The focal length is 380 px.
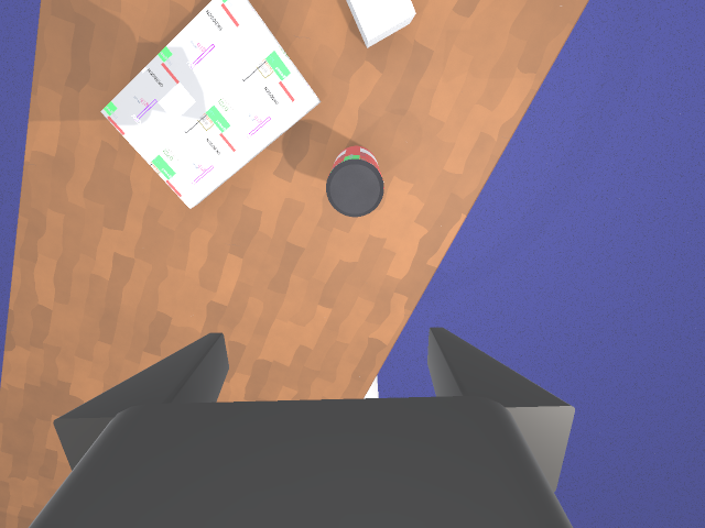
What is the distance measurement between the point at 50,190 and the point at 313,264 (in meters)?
0.344

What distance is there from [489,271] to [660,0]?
0.806 metres

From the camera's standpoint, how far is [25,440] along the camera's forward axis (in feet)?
2.126

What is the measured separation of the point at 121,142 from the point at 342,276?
1.038 ft

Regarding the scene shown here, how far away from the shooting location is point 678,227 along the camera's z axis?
1176 mm

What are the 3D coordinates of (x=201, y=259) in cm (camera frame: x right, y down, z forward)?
(-20.4, -0.7, 51.8)

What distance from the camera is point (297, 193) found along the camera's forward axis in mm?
482

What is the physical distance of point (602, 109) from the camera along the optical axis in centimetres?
105.4

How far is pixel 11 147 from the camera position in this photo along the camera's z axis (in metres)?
1.118

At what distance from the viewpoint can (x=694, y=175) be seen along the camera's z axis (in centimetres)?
111.7

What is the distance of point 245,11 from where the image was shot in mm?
389

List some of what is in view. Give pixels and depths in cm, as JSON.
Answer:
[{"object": "can", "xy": [355, 183], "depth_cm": 34.3}, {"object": "cube", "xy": [380, 18], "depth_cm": 36.6}, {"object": "book", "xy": [212, 100], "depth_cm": 42.1}]

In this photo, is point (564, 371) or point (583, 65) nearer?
point (583, 65)

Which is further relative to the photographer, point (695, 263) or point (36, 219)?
point (695, 263)

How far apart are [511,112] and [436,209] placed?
13.8cm

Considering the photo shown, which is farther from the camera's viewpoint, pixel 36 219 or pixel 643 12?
pixel 643 12

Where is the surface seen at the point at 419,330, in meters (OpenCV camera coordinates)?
(0.231, 0.231, 1.328)

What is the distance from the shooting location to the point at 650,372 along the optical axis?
1379 millimetres
